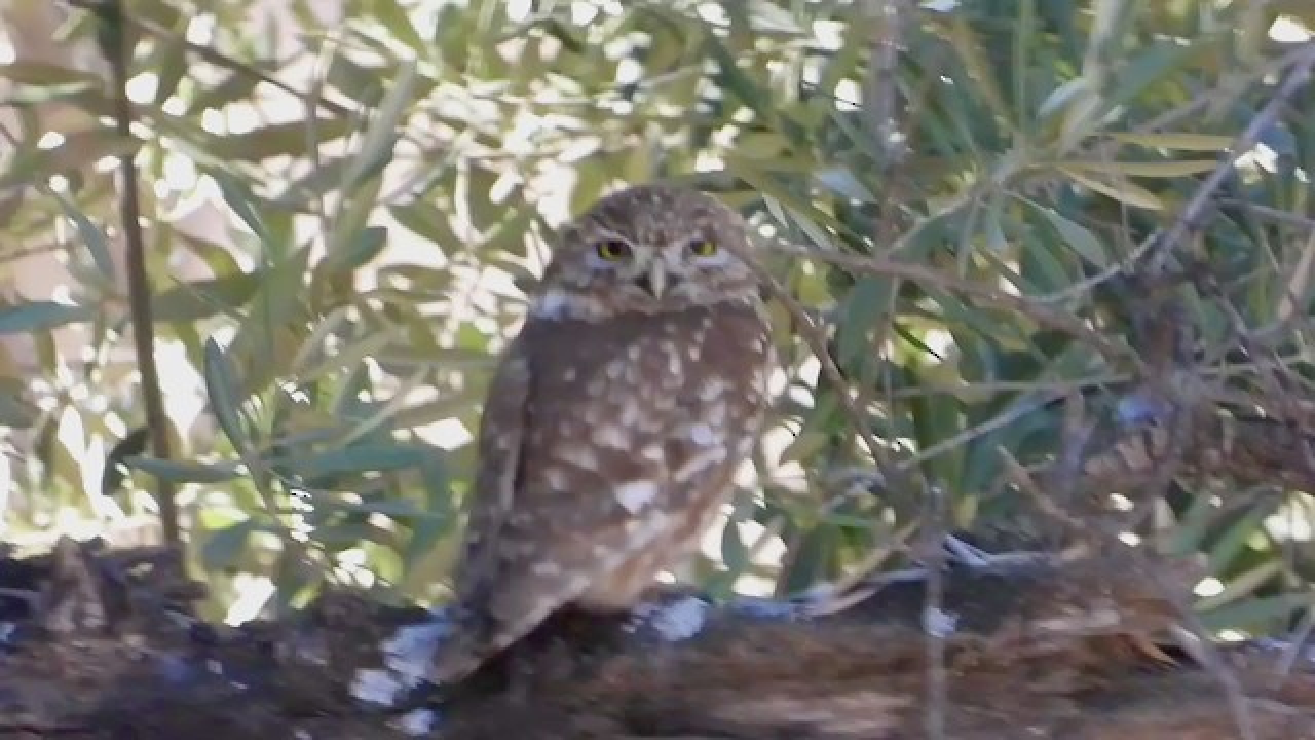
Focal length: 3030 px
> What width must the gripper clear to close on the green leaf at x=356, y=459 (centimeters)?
The estimated width of the green leaf at x=356, y=459 is 1.1 centimeters.
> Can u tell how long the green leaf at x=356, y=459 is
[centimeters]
The estimated length of the green leaf at x=356, y=459 is 6.3 centimeters.
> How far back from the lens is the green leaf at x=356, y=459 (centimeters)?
The distance from the camera to the green leaf at x=356, y=459 is 125.1 centimeters.
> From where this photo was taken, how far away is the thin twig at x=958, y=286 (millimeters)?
The thin twig at x=958, y=286 appears at a camera distance of 1113 millimeters.
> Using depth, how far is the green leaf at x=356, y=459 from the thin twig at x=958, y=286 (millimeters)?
The thin twig at x=958, y=286 lies at a distance from the green leaf at x=356, y=459 of about 281 millimeters.
